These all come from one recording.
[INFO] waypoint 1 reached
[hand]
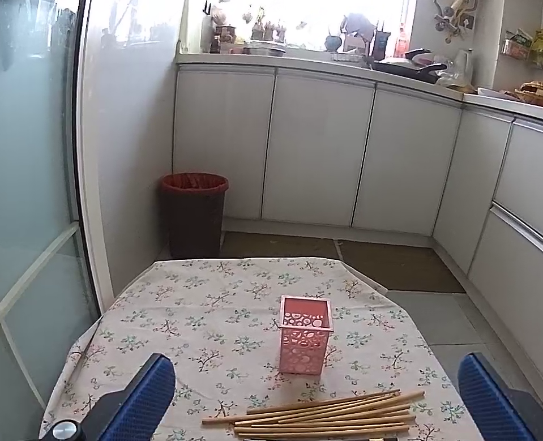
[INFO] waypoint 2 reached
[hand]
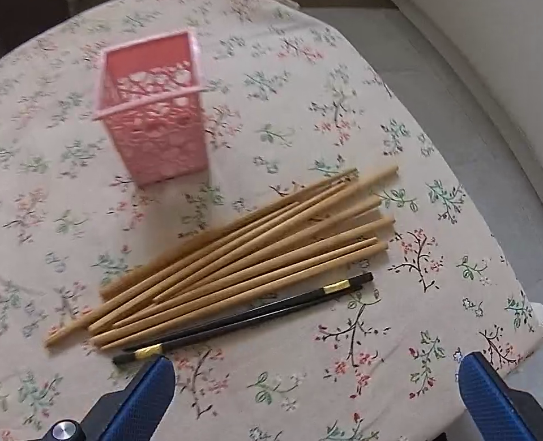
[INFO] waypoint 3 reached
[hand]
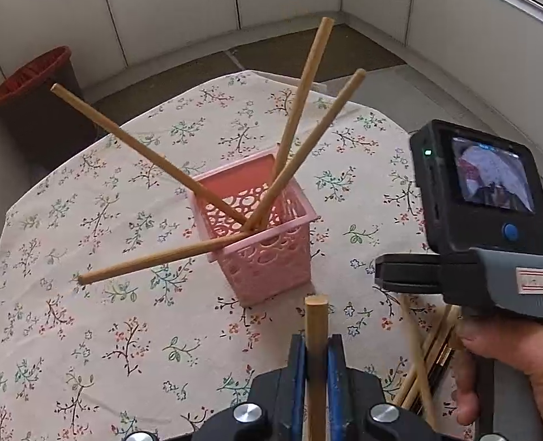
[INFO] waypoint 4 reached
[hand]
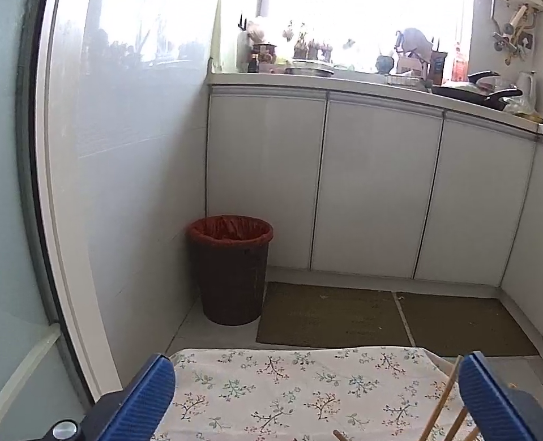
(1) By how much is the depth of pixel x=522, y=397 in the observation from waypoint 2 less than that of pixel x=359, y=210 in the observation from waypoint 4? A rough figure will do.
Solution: 1.1 meters
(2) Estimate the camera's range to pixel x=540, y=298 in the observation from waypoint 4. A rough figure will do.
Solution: 0.9 meters
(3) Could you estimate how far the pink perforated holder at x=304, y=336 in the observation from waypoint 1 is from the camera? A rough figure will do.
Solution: 0.5 meters
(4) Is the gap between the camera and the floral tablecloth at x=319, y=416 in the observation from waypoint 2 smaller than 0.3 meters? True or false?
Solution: True
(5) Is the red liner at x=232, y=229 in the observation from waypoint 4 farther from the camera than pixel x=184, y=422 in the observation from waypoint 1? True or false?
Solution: True
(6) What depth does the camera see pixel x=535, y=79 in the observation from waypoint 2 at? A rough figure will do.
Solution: 0.5 meters
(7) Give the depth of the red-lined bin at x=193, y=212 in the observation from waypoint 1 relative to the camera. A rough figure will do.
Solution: 1.2 meters
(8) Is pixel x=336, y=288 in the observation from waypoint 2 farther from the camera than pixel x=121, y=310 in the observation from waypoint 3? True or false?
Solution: False
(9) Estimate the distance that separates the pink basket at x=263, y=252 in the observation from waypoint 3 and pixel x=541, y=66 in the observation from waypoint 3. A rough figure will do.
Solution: 0.7 meters
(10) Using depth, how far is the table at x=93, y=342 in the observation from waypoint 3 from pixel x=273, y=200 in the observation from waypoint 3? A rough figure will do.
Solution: 0.2 meters
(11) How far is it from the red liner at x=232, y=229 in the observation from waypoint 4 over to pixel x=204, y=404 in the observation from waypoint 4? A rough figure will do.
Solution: 0.8 meters
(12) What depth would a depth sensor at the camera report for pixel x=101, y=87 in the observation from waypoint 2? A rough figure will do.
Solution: 0.2 meters
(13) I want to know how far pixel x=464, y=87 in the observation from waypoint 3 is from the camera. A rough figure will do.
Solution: 0.8 meters
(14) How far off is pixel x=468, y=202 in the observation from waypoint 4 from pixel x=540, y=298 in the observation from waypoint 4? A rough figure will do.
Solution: 0.4 meters
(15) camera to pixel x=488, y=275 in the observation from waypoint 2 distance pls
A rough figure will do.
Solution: 0.3 meters
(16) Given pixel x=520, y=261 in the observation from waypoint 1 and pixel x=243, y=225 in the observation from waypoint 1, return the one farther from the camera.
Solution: Pixel x=243, y=225 in the observation from waypoint 1
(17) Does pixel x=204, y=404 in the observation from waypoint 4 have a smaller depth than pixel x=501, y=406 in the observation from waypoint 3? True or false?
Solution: False
